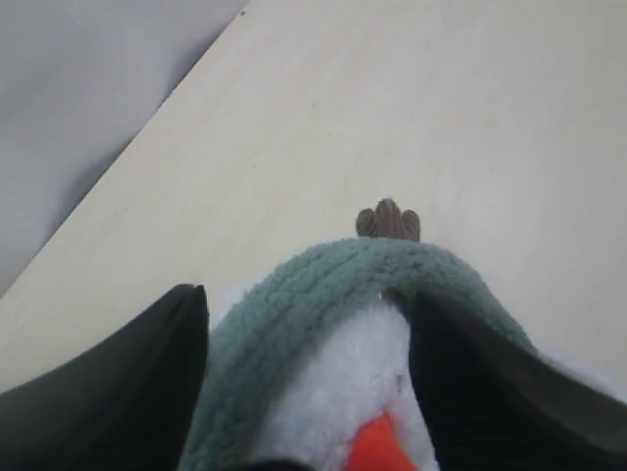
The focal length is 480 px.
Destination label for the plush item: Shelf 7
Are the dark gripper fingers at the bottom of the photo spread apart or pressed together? The dark gripper fingers are spread apart.
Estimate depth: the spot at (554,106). approximately 0.404 meters
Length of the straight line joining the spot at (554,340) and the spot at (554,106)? approximately 0.198 meters
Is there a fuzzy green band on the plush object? Yes, a fuzzy green band runs across the plush object.
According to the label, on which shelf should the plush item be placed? Shelf 7.
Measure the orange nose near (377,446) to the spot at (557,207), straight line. approximately 0.272 meters
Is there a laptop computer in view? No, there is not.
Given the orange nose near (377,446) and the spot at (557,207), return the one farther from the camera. the spot at (557,207)
